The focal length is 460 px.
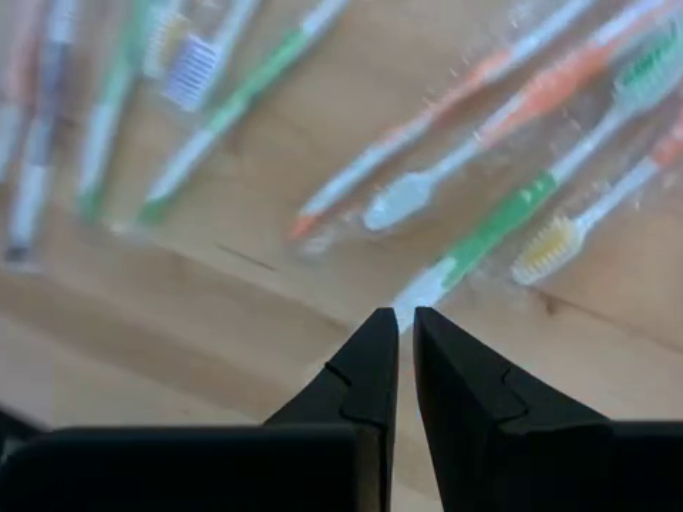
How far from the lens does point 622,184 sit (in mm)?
169

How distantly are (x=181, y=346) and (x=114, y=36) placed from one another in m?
0.154

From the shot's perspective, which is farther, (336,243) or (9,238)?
(9,238)

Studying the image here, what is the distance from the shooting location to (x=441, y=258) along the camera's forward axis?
19.7cm

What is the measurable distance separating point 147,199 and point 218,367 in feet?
0.302

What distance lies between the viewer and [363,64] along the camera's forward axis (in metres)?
0.188

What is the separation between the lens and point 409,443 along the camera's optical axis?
0.221 meters

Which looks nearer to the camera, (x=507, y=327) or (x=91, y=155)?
(x=507, y=327)

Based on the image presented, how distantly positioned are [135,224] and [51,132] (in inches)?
2.53

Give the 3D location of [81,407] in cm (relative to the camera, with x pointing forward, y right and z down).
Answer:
(28.0, -15.2, 8.9)

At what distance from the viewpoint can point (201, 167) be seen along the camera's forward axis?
0.727 ft

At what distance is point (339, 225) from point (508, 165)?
0.076m

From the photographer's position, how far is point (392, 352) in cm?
8.0

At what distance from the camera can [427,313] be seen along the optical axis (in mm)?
101

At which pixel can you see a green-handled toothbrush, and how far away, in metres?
[514, 212], 0.183 metres

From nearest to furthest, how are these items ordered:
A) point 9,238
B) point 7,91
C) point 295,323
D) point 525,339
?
point 525,339
point 295,323
point 7,91
point 9,238

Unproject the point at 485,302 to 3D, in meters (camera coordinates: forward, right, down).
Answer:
(0.195, 0.062, 0.020)

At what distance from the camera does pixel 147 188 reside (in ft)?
0.765
